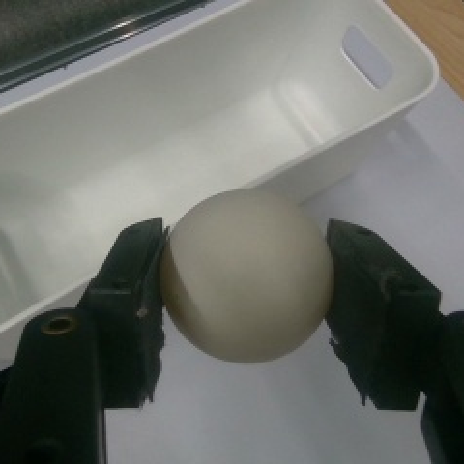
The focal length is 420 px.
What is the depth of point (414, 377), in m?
0.078
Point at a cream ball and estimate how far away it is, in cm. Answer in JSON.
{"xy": [248, 290], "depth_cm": 8.8}
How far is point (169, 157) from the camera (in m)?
0.295
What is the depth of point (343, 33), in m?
0.252
